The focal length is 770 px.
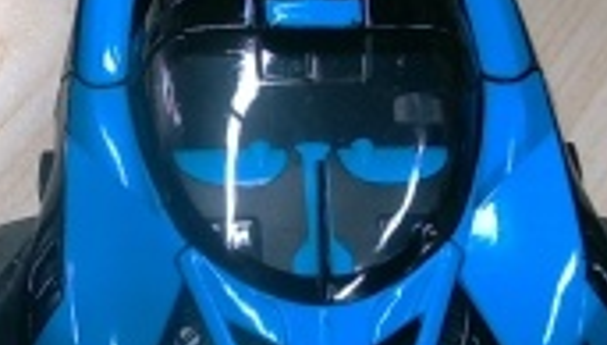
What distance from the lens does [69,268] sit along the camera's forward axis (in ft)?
0.25

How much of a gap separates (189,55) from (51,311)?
3.1 cm

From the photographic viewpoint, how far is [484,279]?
0.261 feet

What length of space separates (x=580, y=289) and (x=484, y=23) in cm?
3.7

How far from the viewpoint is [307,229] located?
0.08 meters

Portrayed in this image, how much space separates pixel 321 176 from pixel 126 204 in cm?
2.1

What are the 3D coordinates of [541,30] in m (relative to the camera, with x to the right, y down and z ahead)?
(0.042, -0.025, 0.144)

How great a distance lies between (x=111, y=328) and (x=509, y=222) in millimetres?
42

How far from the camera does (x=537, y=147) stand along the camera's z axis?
88 millimetres

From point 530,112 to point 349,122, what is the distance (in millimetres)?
22

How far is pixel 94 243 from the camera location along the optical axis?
0.08 metres

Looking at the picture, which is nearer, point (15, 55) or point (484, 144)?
point (484, 144)

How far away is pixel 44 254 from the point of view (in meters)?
0.08

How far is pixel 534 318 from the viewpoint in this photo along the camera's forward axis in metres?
0.08

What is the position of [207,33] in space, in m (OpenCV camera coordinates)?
(-0.011, -0.015, 0.086)

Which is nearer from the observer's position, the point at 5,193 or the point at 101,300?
the point at 101,300

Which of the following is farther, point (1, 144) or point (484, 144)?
point (1, 144)

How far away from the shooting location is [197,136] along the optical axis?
0.08m

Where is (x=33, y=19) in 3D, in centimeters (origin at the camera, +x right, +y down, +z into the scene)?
(-4.9, -2.7, 13.7)

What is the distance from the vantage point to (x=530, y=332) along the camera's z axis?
76 millimetres
